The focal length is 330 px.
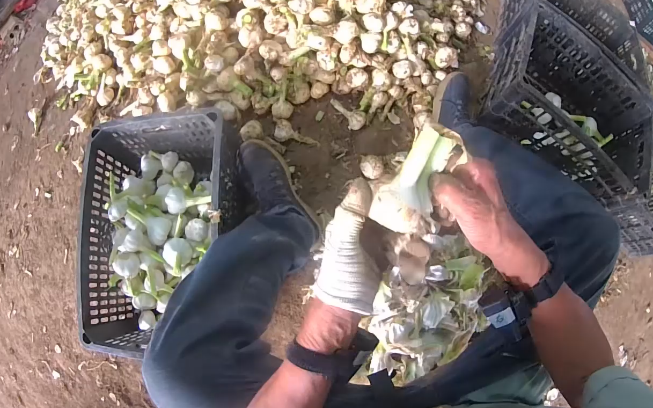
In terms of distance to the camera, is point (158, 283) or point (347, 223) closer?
point (347, 223)

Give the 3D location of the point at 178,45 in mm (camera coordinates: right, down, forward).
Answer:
(-360, -395, 688)

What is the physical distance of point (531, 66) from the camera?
2.648ft

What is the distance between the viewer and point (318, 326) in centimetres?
29.8

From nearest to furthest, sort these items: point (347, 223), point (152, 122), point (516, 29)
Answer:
point (347, 223), point (152, 122), point (516, 29)

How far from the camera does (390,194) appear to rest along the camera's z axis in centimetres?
28.1

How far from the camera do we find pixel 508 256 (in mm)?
296

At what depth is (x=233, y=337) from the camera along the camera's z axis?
35.0 centimetres

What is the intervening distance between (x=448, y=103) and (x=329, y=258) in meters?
0.572

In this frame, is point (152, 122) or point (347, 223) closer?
point (347, 223)

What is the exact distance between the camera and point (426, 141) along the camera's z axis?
28.1 cm

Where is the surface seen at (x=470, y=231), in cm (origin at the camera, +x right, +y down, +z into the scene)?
(13.8, 2.6, 29.4)

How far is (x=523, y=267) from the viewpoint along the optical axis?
29.1cm

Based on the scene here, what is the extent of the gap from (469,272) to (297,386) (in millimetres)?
499

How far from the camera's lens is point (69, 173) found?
742 mm

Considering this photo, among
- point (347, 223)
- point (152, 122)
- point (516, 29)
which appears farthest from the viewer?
point (516, 29)

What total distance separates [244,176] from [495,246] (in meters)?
0.529

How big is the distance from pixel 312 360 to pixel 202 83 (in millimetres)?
688

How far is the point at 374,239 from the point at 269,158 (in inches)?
15.31

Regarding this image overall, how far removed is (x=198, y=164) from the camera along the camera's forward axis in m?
0.739

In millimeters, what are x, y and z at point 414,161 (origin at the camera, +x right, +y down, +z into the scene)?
(79, -38, 287)

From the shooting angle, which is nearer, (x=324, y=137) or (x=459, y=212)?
(x=459, y=212)

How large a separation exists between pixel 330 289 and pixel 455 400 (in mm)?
280
